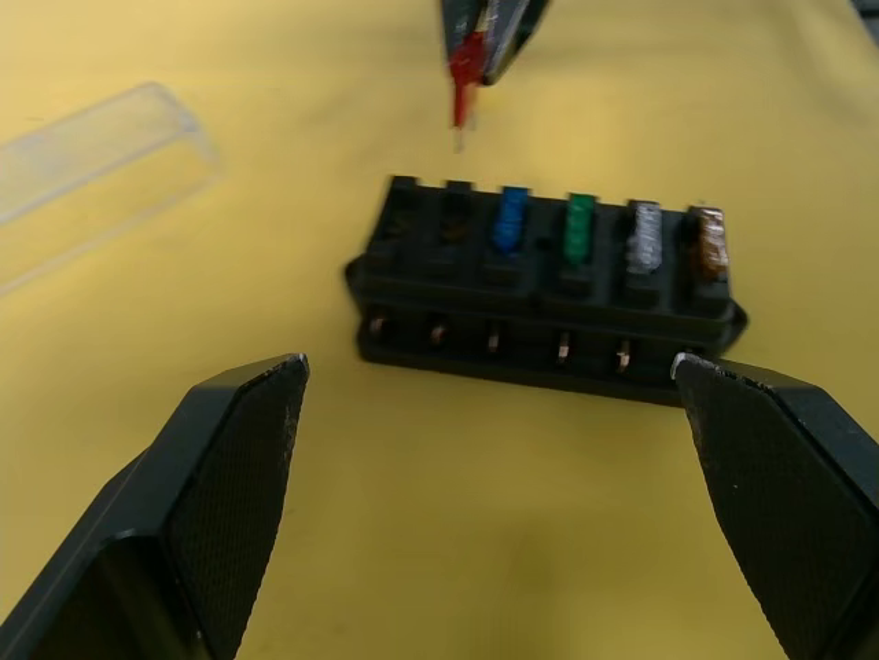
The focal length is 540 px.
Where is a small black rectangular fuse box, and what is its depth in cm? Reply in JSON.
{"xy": [578, 294], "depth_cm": 14.1}
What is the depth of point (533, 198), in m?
0.160
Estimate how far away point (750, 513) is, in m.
0.077
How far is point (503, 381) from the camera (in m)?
0.160
